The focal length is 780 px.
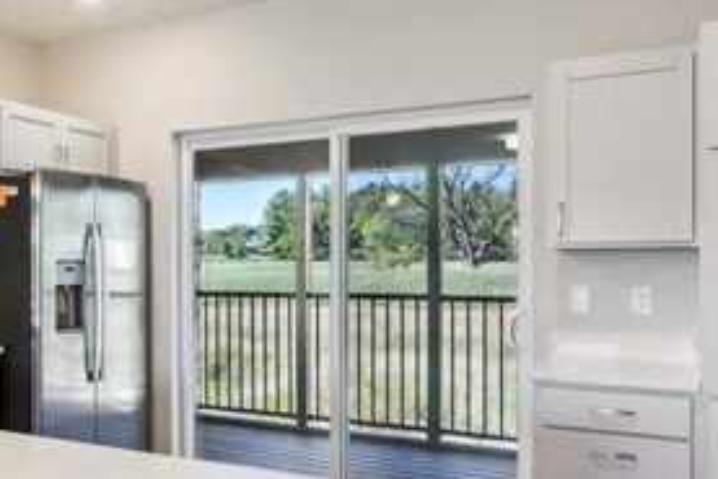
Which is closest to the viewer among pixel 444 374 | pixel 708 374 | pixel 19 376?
pixel 708 374

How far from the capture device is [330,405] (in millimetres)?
4336

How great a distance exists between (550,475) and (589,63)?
66.9 inches

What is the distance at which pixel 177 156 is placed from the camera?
4.65m

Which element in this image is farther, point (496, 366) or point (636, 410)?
point (496, 366)

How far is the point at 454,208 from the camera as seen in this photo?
4198 millimetres

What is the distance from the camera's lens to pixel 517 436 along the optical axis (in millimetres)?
4077

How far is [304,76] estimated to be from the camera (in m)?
4.35

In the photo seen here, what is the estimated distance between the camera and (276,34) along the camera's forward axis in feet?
14.5

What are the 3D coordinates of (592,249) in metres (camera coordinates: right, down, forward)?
(1.00, 0.05, 3.75)

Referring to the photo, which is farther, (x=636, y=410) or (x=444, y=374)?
(x=444, y=374)

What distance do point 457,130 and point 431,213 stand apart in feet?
1.45

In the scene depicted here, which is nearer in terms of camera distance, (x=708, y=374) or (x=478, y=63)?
(x=708, y=374)

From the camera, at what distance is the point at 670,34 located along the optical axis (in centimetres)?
373

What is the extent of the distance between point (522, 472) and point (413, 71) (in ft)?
6.77

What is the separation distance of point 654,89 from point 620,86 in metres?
0.12

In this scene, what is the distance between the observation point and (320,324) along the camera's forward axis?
14.4 feet

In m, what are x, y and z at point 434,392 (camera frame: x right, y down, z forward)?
(0.38, 0.84, 4.40)

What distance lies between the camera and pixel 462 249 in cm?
417

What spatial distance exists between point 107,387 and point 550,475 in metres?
2.30

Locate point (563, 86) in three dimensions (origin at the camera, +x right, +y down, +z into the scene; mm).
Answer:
(832, -646, 3565)

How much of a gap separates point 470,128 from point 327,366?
148cm

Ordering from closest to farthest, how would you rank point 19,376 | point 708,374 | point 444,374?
point 708,374, point 19,376, point 444,374
